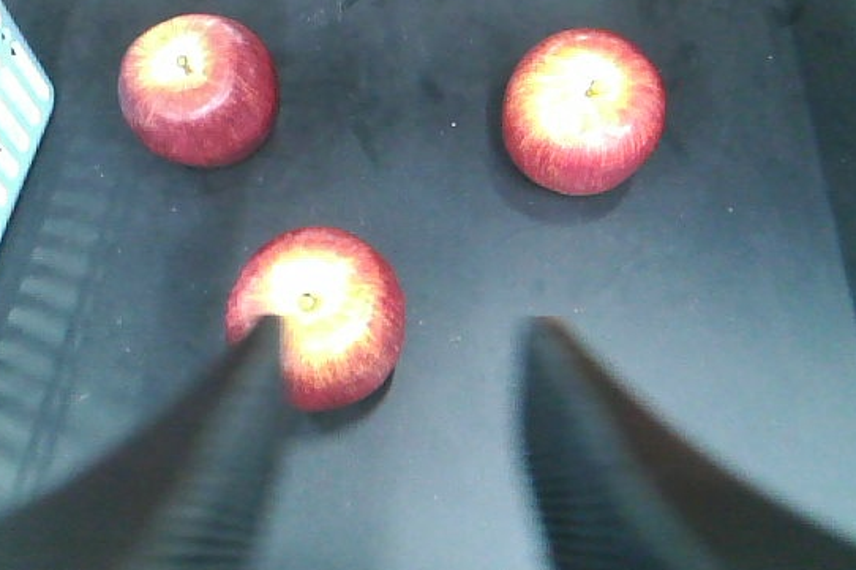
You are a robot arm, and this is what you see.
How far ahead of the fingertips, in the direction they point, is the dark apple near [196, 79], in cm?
27.1 cm
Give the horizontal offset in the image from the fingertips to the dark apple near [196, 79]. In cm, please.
10.2 cm to the left
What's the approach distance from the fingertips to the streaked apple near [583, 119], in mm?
250 mm
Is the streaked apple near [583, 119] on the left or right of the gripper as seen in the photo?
right
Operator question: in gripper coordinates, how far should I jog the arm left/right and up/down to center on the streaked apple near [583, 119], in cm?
8.3 cm to the right, 3.6 cm down
